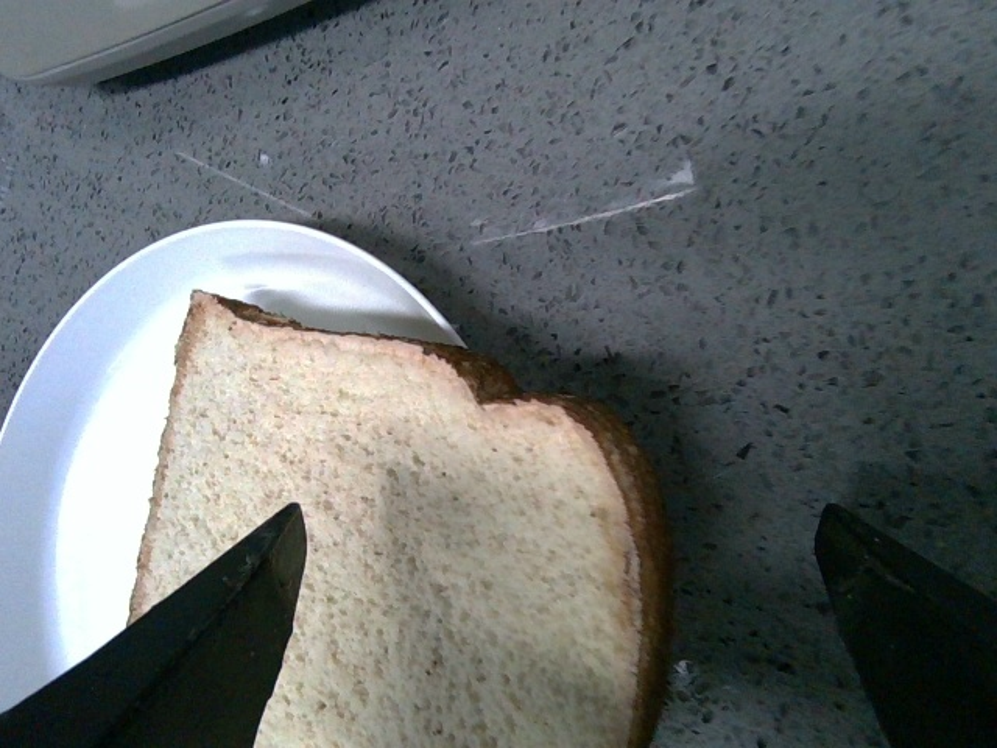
Q: What distance lies between the bread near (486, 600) and the tips of the gripper? Measure in millimetres. Just the number.
A: 19
Q: tcp to the plate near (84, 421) along the approach axis, how far
Measure in millimetres. Just the number.
A: 82
Q: What direction, left or right, puts the gripper in line with the plate?
A: left
